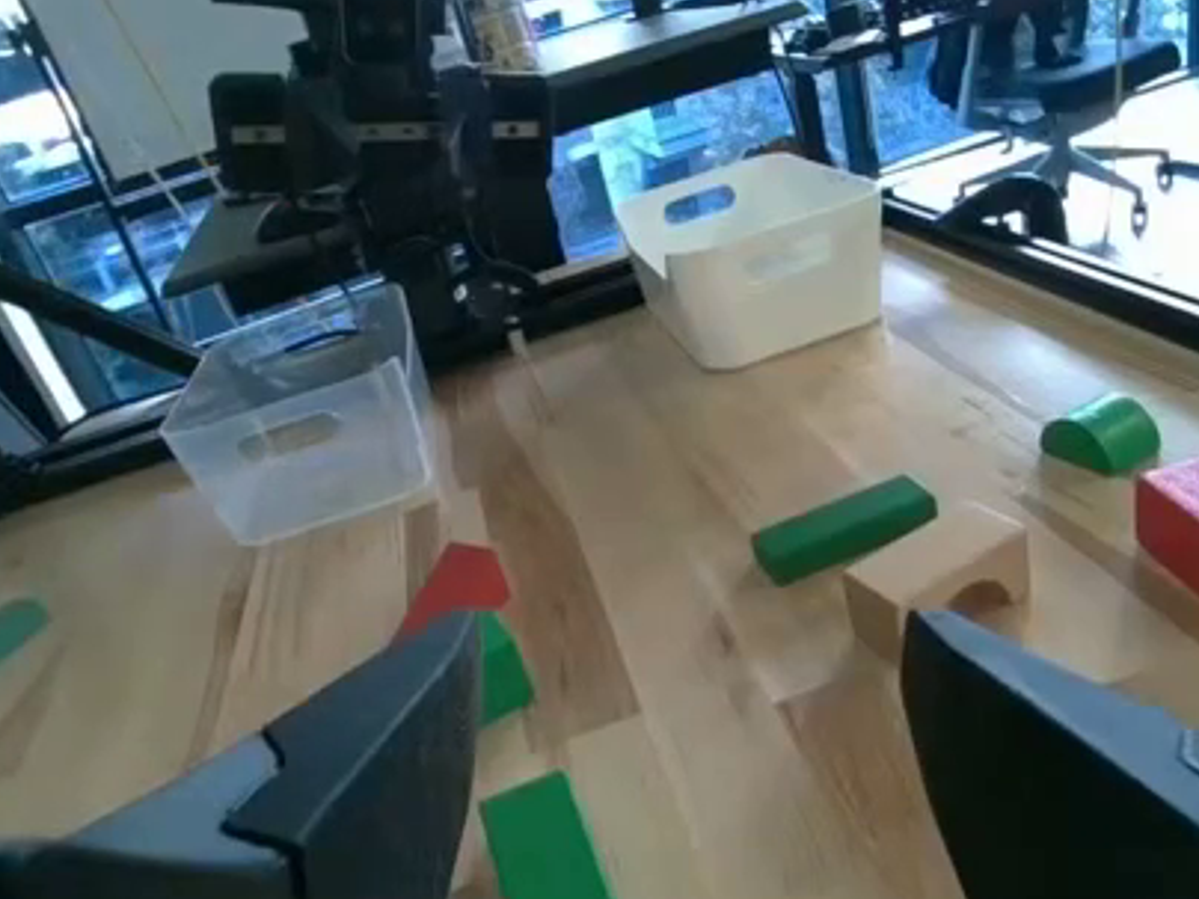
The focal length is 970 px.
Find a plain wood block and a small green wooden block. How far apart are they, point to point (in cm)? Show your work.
Plain wood block: at (966, 553), depth ≈ 34.1 cm
Small green wooden block: at (1105, 437), depth ≈ 40.5 cm
Difference across the image ≈ 9.4 cm
Depth difference = 40.5 - 34.1 = 6.4 cm
Distance = √(difference across the image² + depth difference²) = √(9.4² + 6.4²) = 11.4 cm
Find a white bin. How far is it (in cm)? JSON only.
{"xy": [755, 238], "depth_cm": 56.4}
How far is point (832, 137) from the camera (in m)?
3.522
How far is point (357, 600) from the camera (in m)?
0.481
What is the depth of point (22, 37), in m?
3.004
